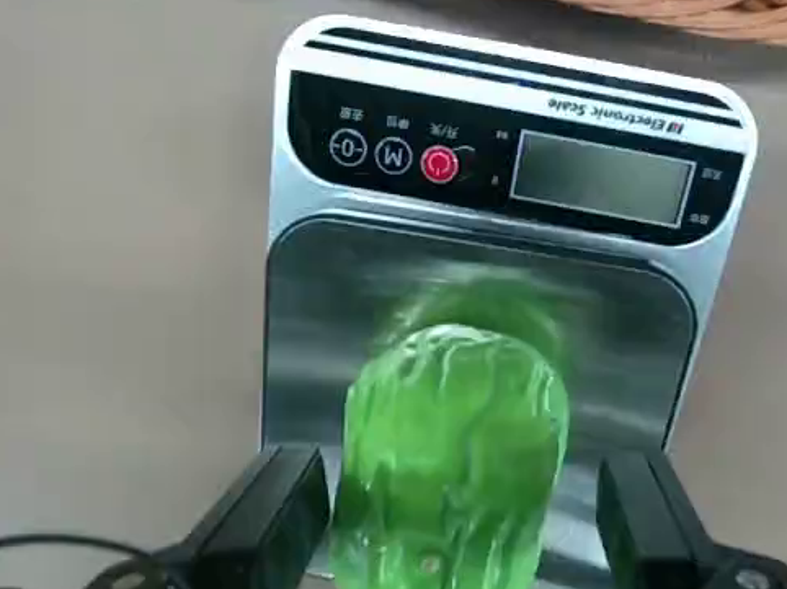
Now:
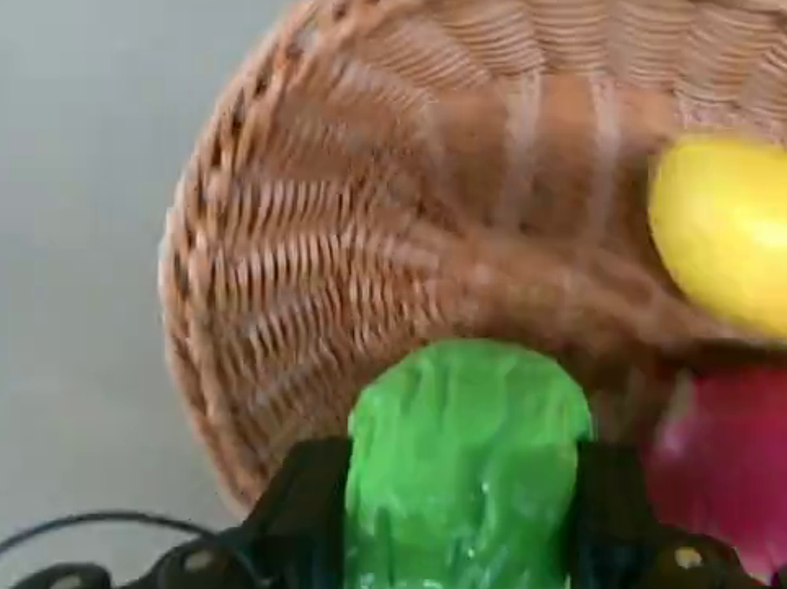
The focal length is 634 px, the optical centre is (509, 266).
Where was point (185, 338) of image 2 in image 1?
out of view
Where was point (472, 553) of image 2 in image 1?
moved
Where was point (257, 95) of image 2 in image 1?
out of view
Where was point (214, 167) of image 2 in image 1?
out of view
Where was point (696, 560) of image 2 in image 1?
on the gripper
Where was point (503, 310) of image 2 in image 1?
out of view
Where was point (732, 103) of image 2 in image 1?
out of view
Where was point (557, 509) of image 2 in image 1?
moved
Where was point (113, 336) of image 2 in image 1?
out of view
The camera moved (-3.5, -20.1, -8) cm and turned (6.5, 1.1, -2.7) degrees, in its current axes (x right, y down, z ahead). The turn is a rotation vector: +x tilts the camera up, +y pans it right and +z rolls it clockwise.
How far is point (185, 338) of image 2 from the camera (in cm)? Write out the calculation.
Same point in image 1: out of view, so can't triangulate
Estimated depth ≈ 19.4 cm
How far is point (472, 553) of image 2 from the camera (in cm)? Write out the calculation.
Same point in image 1: it moved, so can't triangulate
Estimated depth ≈ 11.2 cm
